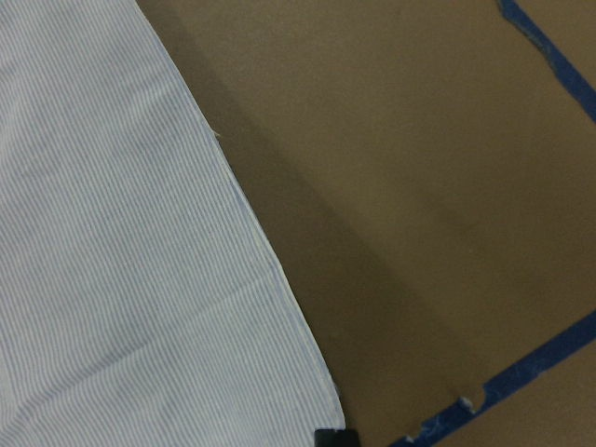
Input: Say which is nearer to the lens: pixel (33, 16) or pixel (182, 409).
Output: Pixel (182, 409), I think.
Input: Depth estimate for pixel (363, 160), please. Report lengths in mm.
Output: I'd estimate 216 mm.
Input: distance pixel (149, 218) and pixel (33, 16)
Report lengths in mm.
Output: Approximately 146 mm.
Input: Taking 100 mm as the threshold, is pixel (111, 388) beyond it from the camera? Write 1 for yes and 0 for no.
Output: 1
